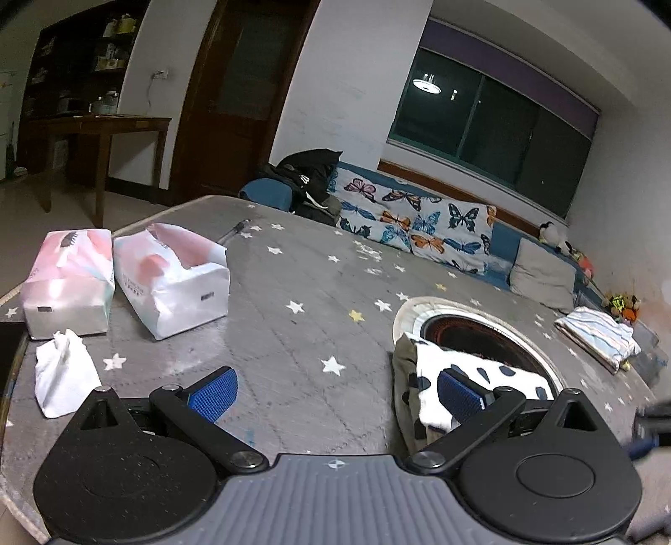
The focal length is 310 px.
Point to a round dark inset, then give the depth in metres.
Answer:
(474, 331), 0.455 metres

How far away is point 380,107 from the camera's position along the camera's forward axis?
1.893m

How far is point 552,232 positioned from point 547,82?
1625 mm

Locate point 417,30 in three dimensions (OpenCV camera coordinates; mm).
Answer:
(571, -1852, 1581)

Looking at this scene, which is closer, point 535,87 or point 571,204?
point 535,87

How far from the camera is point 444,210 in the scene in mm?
1879

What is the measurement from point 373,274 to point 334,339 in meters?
0.213

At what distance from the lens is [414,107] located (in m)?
2.426

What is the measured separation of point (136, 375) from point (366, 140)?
2.173 m

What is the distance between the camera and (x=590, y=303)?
5.788 ft

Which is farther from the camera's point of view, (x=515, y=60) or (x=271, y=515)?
(x=515, y=60)

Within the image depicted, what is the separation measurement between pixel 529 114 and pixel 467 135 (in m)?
0.740

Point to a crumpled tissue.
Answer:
(63, 377)

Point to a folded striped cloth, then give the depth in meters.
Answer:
(596,335), 0.514 meters

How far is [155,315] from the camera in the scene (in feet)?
0.790

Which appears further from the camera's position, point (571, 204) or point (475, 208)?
point (571, 204)

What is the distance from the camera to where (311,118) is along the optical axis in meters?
1.999

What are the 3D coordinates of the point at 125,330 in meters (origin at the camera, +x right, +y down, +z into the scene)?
(-0.197, 0.037, 0.239)

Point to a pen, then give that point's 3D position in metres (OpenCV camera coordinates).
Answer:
[233,231], at (-0.176, -0.101, 0.502)

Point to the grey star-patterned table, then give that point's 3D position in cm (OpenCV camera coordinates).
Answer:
(293, 294), at (-5.4, 0.4, 38.7)

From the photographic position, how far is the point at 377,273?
0.522 metres

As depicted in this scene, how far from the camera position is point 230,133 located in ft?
7.228
